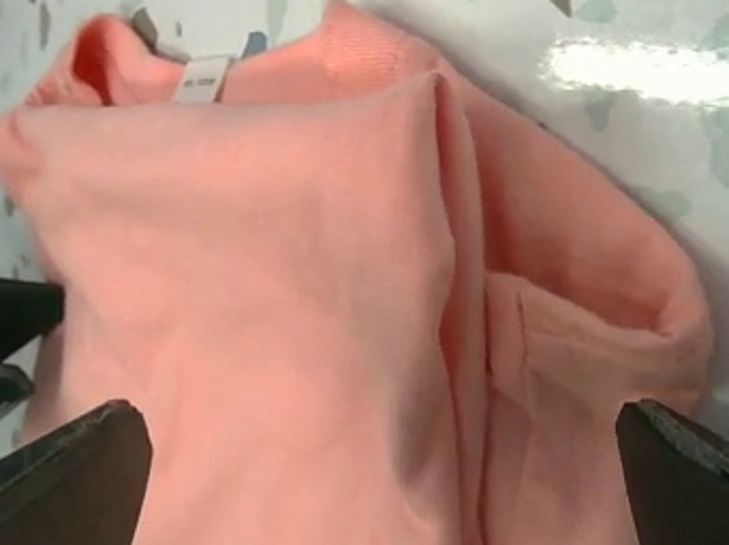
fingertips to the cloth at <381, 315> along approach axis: 19 millimetres
